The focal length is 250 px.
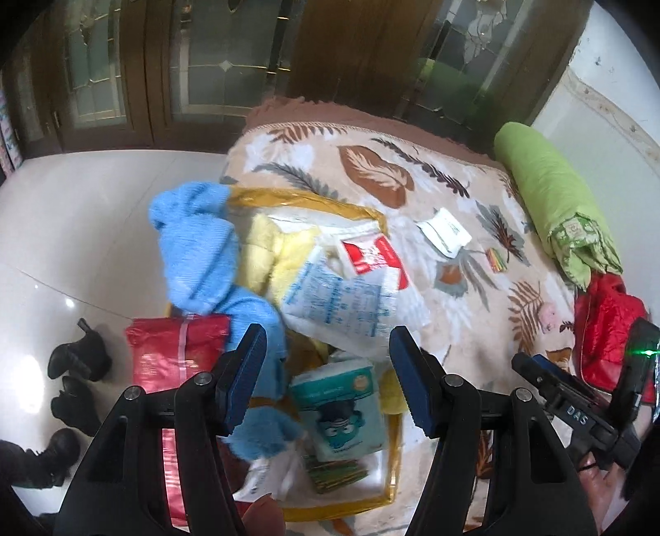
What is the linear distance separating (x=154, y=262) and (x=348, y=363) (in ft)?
2.44

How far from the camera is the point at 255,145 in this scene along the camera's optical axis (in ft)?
1.18

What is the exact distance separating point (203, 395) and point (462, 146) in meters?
0.76

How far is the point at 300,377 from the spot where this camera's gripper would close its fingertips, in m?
0.04

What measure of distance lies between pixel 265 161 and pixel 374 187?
0.16 m

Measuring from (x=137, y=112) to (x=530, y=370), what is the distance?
1.43 m

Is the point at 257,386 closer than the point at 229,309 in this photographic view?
Yes

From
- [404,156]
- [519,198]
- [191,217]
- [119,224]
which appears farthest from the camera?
[119,224]

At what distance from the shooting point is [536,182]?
39.8 centimetres

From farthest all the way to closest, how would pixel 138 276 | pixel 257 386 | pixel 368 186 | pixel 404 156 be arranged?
1. pixel 138 276
2. pixel 404 156
3. pixel 368 186
4. pixel 257 386

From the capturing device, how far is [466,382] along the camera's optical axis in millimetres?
72

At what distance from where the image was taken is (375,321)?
0.556 feet

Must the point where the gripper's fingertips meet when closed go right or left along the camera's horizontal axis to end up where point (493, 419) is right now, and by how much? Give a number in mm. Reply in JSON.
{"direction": "right", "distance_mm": 55}

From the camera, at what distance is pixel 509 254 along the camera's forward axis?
0.39 m

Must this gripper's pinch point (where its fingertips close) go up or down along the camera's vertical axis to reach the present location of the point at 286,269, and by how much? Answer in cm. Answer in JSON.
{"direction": "up", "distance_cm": 3.6}

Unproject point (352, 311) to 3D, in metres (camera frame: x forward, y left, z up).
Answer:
(0.163, -0.016, -0.027)

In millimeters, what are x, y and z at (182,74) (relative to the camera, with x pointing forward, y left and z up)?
(652, 566, 768)

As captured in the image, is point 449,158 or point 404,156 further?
point 449,158

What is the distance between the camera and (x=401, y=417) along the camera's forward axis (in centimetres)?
17.4

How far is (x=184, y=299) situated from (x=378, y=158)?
36.6 cm

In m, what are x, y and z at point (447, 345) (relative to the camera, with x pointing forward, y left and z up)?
(0.258, -0.137, -0.086)

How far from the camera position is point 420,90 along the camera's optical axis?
2.374ft

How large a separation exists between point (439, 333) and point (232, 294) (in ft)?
0.73

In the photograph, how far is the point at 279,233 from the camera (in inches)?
9.39

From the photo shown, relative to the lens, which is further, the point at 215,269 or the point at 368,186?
the point at 368,186

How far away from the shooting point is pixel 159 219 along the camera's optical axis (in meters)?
0.16

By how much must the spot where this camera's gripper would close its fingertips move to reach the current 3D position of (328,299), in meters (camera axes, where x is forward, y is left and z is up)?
(0.037, -0.001, 0.015)
